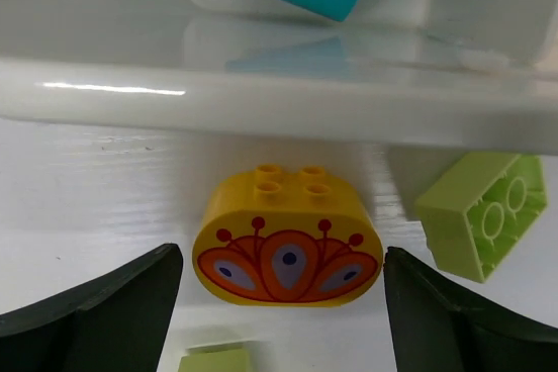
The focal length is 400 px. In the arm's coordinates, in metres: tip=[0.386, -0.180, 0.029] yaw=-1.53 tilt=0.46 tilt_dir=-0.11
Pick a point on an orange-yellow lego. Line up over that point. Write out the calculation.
Orange-yellow lego: at (289, 249)
Going straight down, the gripper lands at: (276, 255)
Error right in the picture ~ 0.005 m
Error up in the picture ~ 0.013 m
Picture right, in the arm's axes = (cos(yaw), sin(yaw)) = (cos(-1.53), sin(-1.53)) = (0.041, -0.999)
Picture up, in the arm's axes = (-sin(yaw), cos(yaw)) = (0.999, 0.041)
Move = error right * picture right + error up * picture up = 0.005 * (0.041, -0.999) + 0.013 * (0.999, 0.041) = (0.013, -0.004) m
Goal = tip + move = (0.386, -0.180) + (0.013, -0.004) = (0.399, -0.184) m
Length of the move = sqrt(0.013**2 + (-0.004)**2) = 0.014 m
Lined up before moving (within 0.02 m)? 0.014 < 0.02, so yes
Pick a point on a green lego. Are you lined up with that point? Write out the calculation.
Green lego: at (483, 212)
Going straight down, the gripper lands at: (276, 255)
Error right in the picture ~ 0.069 m
Error up in the picture ~ 0.022 m
Picture right, in the arm's axes = (cos(yaw), sin(yaw)) = (cos(-1.53), sin(-1.53)) = (0.041, -0.999)
Picture up, in the arm's axes = (-sin(yaw), cos(yaw)) = (0.999, 0.041)
Move = error right * picture right + error up * picture up = 0.069 * (0.041, -0.999) + 0.022 * (0.999, 0.041) = (0.025, -0.068) m
Goal = tip + move = (0.386, -0.180) + (0.025, -0.068) = (0.411, -0.248) m
Length of the move = sqrt(0.025**2 + (-0.068)**2) = 0.072 m
Lined up (within 0.02 m)? 0.072 >= 0.02, so no
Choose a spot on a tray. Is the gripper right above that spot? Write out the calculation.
Tray: at (273, 97)
Going straight down, the gripper lands at: (276, 255)
Error right in the picture ~ -0.002 m
Error up in the picture ~ 0.070 m
Picture right, in the arm's axes = (cos(yaw), sin(yaw)) = (cos(-1.53), sin(-1.53)) = (0.041, -0.999)
Picture up, in the arm's axes = (-sin(yaw), cos(yaw)) = (0.999, 0.041)
Move = error right * picture right + error up * picture up = -0.002 * (0.041, -0.999) + 0.070 * (0.999, 0.041) = (0.070, 0.005) m
Goal = tip + move = (0.386, -0.180) + (0.070, 0.005) = (0.456, -0.175) m
Length of the move = sqrt(0.070**2 + 0.005**2) = 0.070 m
Lined up (within 0.02 m)? 0.070 >= 0.02, so no
